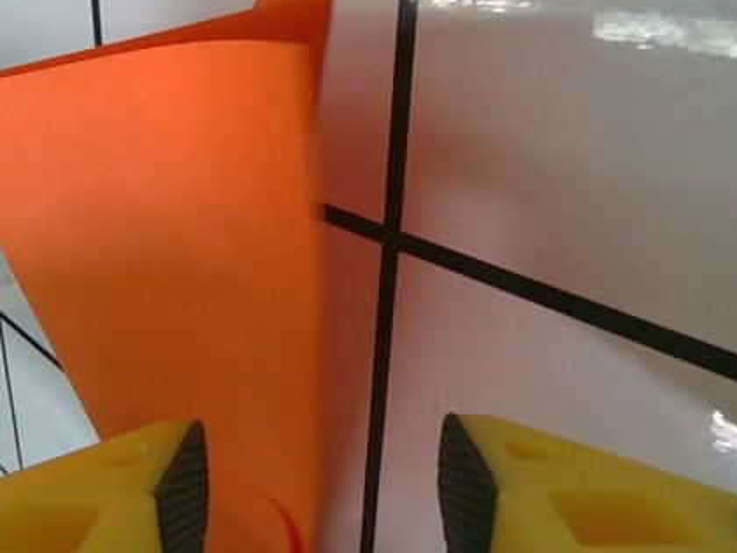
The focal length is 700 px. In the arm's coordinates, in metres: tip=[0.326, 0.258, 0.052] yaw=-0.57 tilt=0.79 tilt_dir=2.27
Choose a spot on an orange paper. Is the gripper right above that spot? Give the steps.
Orange paper: pixel (143, 181)
Where the gripper would land: (482, 350)
Offset right in the picture ≈ -0.045 m
Offset up in the picture ≈ 0.029 m
Picture right, in the arm's axes = (cos(yaw), sin(yaw)) = (cos(-0.57), sin(-0.57)) = (0.842, -0.540)
Picture up, in the arm's axes = (-sin(yaw), cos(yaw)) = (0.540, 0.842)
Move = offset right × picture right + offset up × picture up = -0.045 × (0.842, -0.540) + 0.029 × (0.540, 0.842) = (-0.022, 0.049) m
New position = tip + move = (0.326, 0.258) + (-0.022, 0.049) = (0.304, 0.307) m
Distance to move = √((-0.022)² + 0.049²) = 0.054 m
Lined up (within 0.02 m)? 0.054 ≥ 0.02, so no
